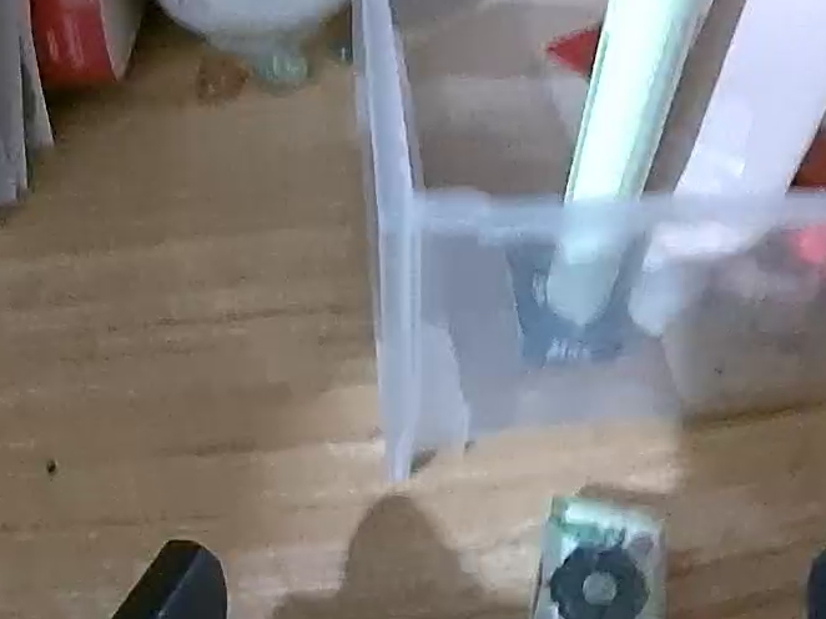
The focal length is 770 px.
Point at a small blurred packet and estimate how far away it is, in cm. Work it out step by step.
Location: (600, 600)
Opposite edges: (534, 582), (664, 592)
Size in the image = √((664 - 534)² + (592 - 582)²) = 130 px
Physical size ≈ 2.6 cm
Depth = focal length × physical size / size in the image = 770 × 2.6 / 130 = 15.4 cm
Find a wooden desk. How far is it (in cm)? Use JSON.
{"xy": [20, 407], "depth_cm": 16.5}
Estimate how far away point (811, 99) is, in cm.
13.9
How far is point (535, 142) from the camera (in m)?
0.249
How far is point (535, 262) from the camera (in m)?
0.122
